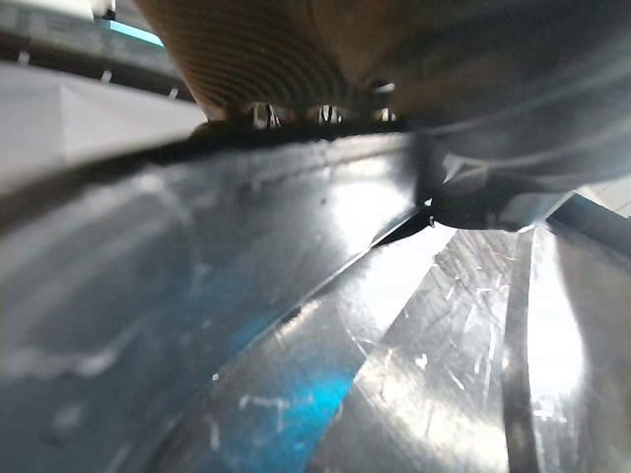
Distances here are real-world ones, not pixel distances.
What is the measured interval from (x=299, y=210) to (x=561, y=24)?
0.176 ft

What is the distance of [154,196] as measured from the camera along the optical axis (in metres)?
0.040

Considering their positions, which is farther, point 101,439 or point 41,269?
point 101,439

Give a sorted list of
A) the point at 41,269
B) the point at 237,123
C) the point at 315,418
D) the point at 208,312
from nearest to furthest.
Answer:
the point at 41,269 < the point at 208,312 < the point at 237,123 < the point at 315,418

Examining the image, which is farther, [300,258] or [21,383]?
[300,258]

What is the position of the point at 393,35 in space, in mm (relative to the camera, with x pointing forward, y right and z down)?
(47, 11, -33)

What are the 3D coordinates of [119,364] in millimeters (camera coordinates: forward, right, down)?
(91, -63, 36)

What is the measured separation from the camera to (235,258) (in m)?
0.062

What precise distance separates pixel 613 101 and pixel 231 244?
68 millimetres

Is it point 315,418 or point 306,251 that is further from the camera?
point 315,418

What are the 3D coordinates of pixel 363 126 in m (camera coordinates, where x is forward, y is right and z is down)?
(0.063, 0.008, -0.025)

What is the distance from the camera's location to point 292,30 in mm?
55

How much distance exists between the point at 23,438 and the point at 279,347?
0.257 feet

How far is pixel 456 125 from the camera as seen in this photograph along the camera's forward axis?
60 mm

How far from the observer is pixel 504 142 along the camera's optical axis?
60 millimetres

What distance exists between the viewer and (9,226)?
0.034 metres

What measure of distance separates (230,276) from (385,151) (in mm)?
44

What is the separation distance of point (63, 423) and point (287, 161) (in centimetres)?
7.1

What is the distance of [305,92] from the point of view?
65 mm

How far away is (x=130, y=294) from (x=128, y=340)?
0.073 feet

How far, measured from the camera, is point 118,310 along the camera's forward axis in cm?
8.7

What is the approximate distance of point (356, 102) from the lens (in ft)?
0.211

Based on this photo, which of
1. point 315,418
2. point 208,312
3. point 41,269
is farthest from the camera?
point 315,418
